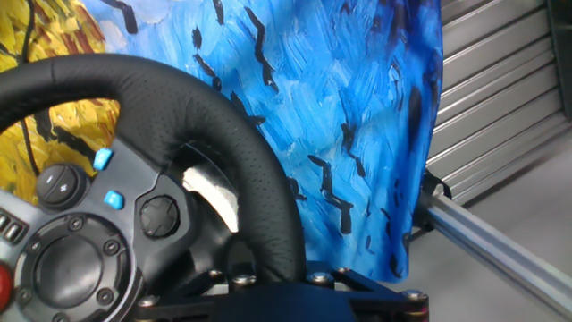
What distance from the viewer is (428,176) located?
532 millimetres

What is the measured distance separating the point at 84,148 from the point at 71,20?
0.388ft

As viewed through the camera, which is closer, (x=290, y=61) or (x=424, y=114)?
(x=290, y=61)

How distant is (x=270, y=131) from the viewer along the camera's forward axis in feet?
1.392

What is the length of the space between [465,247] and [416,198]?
0.079m

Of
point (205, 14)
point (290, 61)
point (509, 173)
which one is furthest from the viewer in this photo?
point (509, 173)

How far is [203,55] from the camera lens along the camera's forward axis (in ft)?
1.189

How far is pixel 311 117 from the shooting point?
1.417 feet

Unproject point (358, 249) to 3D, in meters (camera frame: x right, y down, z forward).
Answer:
(0.093, 0.122, 0.533)

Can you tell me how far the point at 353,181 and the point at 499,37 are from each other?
0.903ft

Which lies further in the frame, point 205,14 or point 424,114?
point 424,114

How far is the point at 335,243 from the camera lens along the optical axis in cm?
49.9

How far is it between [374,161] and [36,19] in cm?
36.2

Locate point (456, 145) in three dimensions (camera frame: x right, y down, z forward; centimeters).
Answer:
(23.6, -1.7, 56.9)

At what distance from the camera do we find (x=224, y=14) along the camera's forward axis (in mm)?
359

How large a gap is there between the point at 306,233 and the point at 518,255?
0.221 metres

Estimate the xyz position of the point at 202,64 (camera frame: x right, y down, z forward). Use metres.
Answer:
(-0.078, -0.084, 0.364)

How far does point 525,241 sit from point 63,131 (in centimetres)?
77.0

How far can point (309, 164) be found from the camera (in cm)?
44.8

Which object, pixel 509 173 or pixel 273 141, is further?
pixel 509 173

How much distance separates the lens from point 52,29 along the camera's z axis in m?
0.317

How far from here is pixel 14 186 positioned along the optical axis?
35.6 centimetres

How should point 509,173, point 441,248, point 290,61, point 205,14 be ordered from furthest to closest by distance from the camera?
point 441,248
point 509,173
point 290,61
point 205,14
